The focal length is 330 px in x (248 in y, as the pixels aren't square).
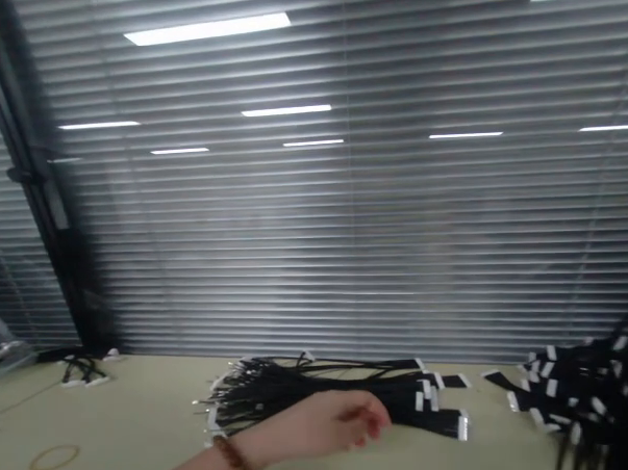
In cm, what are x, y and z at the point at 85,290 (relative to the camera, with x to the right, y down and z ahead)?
(-44.0, 14.5, 64.4)

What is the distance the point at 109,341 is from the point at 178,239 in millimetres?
321

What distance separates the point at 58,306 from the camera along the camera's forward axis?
0.738 m

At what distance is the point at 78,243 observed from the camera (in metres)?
0.645

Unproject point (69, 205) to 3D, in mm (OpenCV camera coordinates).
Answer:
(-430, -63, 637)

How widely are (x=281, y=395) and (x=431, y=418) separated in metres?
0.205

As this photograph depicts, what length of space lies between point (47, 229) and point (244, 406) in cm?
54.0

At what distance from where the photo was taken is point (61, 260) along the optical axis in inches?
24.85

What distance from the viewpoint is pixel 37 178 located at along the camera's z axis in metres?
0.619

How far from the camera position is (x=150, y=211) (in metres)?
0.648

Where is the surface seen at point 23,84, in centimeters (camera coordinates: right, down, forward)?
(-44.7, -29.8, 61.6)

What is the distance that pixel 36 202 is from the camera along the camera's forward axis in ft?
2.032

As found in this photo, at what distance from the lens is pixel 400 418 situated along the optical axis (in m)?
0.356

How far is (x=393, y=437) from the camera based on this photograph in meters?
0.275

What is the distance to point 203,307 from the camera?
0.653 meters
